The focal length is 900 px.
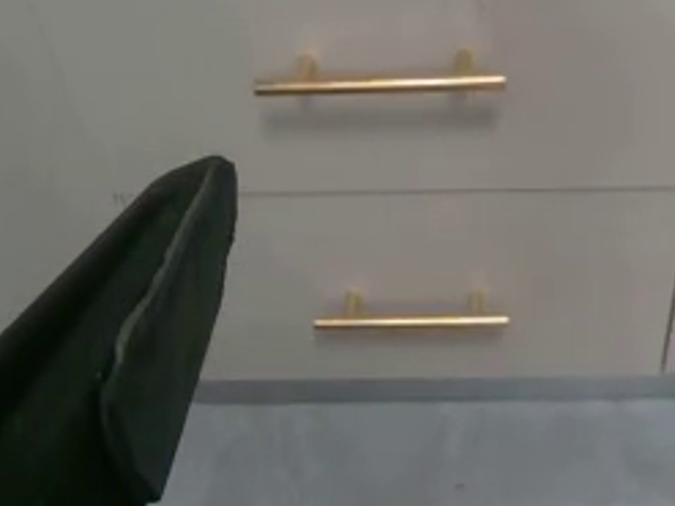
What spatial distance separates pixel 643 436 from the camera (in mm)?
787

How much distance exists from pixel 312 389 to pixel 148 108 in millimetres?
342

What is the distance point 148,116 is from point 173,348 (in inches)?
20.64

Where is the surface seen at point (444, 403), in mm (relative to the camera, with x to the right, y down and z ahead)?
(103, 140, 843)

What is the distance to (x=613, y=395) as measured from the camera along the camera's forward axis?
82.1cm

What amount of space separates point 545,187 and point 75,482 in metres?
0.565

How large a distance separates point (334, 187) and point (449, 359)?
0.239 m

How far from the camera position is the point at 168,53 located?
579 millimetres

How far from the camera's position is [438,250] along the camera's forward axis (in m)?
0.694

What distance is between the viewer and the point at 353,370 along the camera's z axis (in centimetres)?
83.1

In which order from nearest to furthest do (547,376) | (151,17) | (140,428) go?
(140,428)
(151,17)
(547,376)

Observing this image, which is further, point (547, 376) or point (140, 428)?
point (547, 376)

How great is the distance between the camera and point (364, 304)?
29.67 inches

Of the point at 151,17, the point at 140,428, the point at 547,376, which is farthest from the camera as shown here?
the point at 547,376

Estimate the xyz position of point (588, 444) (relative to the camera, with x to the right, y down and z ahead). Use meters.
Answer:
(0.228, 0.173, 0.789)

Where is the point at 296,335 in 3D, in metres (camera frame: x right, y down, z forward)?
(-0.031, 0.069, 0.798)

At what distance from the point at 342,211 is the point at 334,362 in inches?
7.82

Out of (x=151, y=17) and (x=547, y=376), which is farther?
(x=547, y=376)

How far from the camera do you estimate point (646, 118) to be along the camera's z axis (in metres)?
0.570

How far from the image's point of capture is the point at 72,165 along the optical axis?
2.189ft

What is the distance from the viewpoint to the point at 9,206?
70.8 centimetres

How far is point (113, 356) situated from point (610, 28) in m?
0.478
